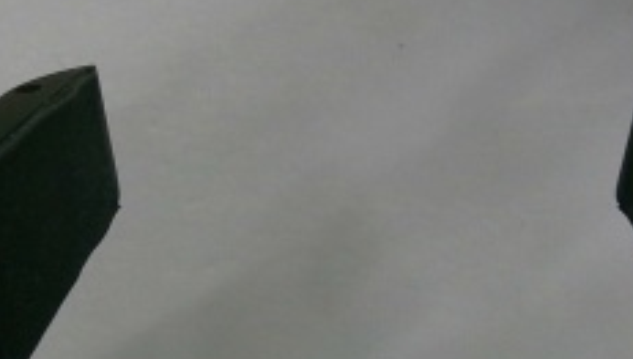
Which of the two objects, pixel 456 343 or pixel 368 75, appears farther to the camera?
pixel 368 75

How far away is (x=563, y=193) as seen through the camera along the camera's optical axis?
152 mm

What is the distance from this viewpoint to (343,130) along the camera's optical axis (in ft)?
0.53

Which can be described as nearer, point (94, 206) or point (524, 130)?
point (94, 206)

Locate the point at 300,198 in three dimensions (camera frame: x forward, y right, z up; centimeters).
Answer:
(15.5, -0.4, -0.5)

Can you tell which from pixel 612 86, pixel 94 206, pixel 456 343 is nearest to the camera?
pixel 94 206

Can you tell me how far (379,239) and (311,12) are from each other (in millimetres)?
71

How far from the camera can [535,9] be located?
0.561ft

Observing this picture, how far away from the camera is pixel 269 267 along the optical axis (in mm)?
149

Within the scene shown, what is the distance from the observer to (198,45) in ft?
0.57

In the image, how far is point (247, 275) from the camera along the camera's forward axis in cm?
14.9

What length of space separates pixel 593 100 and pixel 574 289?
0.05 m

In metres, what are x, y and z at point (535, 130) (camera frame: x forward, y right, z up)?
(0.158, 0.059, 0.013)

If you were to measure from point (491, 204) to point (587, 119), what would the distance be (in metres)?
0.04

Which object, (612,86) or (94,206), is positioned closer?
(94,206)

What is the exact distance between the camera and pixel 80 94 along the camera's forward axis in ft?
0.29

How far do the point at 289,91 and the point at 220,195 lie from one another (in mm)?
35

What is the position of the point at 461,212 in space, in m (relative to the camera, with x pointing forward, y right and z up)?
(0.151, 0.037, -0.008)

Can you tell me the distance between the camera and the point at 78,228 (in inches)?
3.45

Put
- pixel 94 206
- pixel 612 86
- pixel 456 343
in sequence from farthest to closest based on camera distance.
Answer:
pixel 612 86, pixel 456 343, pixel 94 206

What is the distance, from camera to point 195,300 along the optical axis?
0.484 ft

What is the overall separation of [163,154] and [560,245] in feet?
0.35

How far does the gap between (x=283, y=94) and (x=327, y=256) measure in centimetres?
4.7
